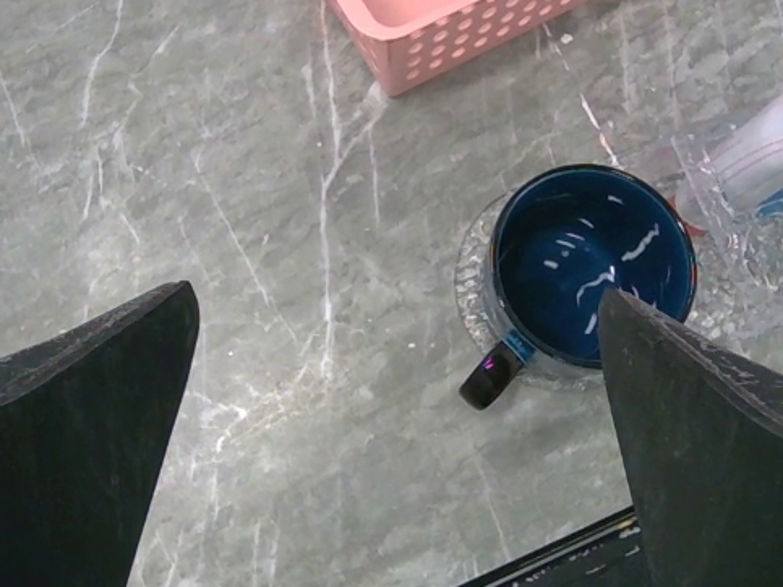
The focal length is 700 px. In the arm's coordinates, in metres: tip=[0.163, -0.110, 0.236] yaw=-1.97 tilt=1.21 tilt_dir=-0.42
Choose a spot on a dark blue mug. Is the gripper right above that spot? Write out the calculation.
Dark blue mug: pixel (590, 235)
Going straight down, the gripper lands at: (382, 390)
Offset right in the picture: about 0.106 m
Offset up in the picture: about 0.080 m
Picture right, in the arm's axes = (cos(yaw), sin(yaw)) = (cos(-1.97), sin(-1.97)) = (-0.389, -0.921)
Picture up, in the arm's axes = (-sin(yaw), cos(yaw)) = (0.921, -0.389)
Move = offset right * picture right + offset up * picture up = 0.106 * (-0.389, -0.921) + 0.080 * (0.921, -0.389) = (0.032, -0.129) m
New position = tip + move = (0.163, -0.110) + (0.032, -0.129) = (0.195, -0.239) m
Length of the move = sqrt(0.032^2 + (-0.129)^2) = 0.133 m
Lined up (within 0.02 m)? 0.133 >= 0.02, so no
